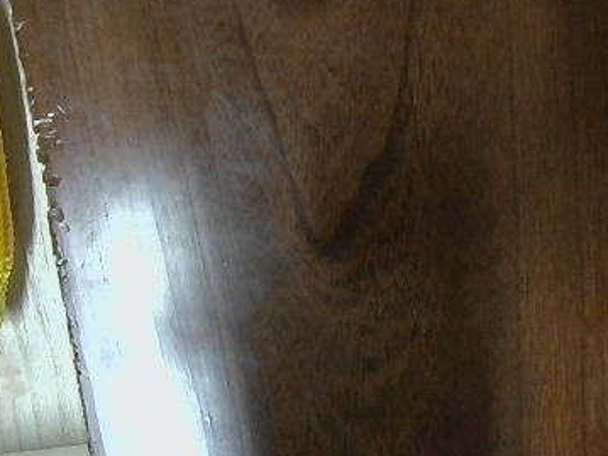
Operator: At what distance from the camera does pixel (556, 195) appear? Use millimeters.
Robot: Estimated at 277 mm.
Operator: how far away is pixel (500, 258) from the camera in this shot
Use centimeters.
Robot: 28.1 cm from the camera.
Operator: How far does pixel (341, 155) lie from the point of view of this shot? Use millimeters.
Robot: 278 mm.
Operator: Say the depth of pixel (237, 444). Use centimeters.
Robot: I'd estimate 29.4 cm.
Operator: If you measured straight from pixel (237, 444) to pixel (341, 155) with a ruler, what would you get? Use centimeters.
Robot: About 11.3 cm apart.
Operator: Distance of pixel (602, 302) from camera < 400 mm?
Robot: Yes
